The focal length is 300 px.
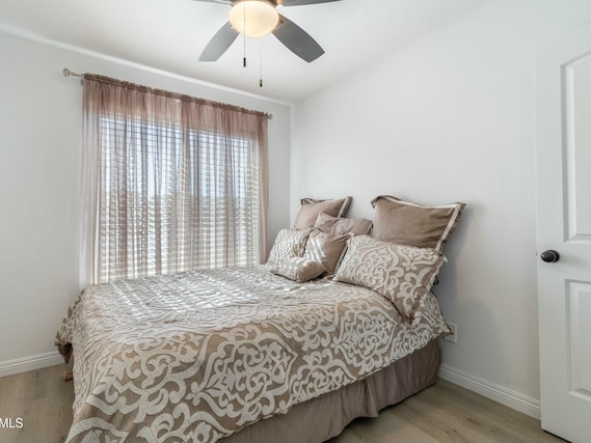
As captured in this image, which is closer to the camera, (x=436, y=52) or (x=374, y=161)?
(x=436, y=52)

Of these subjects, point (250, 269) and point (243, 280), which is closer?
point (243, 280)

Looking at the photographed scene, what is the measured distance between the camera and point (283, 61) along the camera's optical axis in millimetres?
2618

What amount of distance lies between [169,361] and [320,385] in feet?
2.36

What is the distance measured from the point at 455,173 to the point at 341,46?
1347mm

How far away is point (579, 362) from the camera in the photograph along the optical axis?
1.54 metres

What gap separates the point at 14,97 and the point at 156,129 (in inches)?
39.2

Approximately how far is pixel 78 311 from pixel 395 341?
78.2 inches

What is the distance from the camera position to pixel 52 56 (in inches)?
88.7

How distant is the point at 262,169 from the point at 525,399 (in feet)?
9.24

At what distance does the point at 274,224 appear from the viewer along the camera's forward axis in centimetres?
352

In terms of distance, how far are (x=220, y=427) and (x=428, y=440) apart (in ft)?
3.62

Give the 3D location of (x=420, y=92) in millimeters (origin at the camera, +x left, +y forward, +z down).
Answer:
(-960, 2343, -1000)

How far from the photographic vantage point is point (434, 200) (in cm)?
225

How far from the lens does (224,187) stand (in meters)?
3.05

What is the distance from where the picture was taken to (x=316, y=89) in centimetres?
325

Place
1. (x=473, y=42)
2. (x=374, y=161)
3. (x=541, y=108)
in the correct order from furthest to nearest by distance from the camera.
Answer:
(x=374, y=161) → (x=473, y=42) → (x=541, y=108)

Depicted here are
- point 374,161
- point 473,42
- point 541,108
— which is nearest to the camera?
point 541,108

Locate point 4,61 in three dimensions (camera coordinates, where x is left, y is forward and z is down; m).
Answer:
(2.16, 2.09, -1.19)

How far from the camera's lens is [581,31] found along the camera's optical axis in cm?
153

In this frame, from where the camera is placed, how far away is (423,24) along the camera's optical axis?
217 cm

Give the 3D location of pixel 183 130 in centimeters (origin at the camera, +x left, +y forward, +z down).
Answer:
(108, 279, -88)
